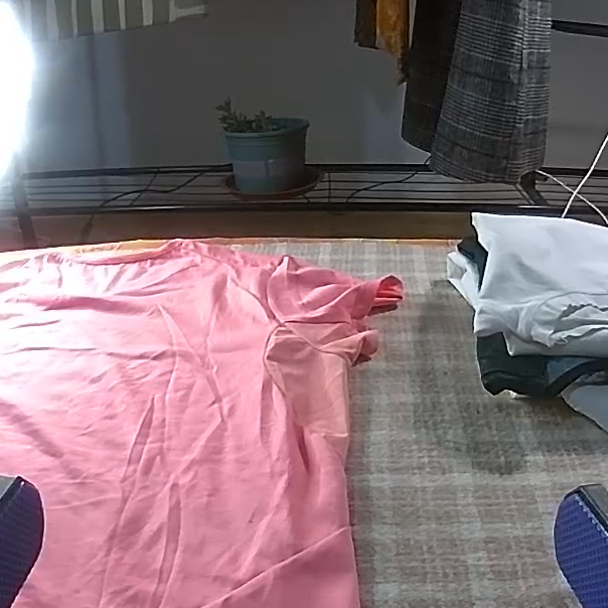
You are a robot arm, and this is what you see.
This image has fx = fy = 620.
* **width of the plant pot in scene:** 0.13 m
